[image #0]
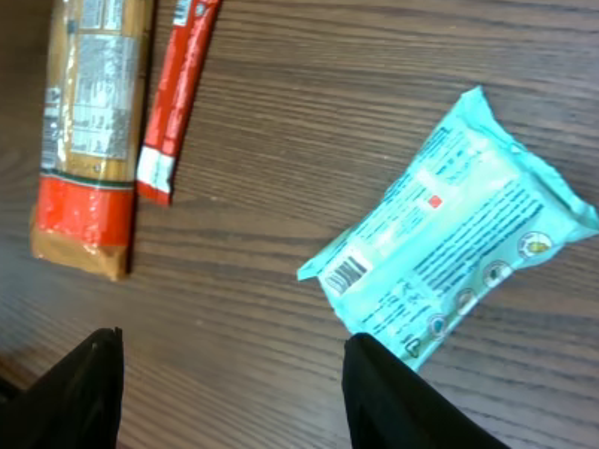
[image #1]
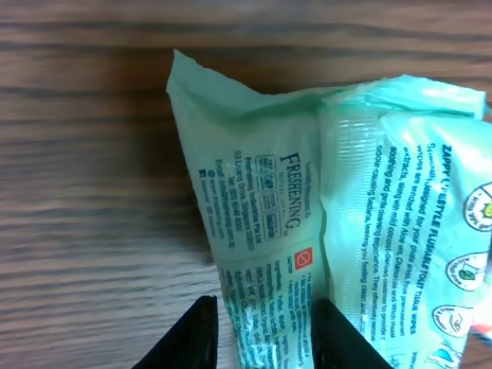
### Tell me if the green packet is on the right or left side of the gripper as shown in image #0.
right

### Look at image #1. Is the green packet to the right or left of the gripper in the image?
right

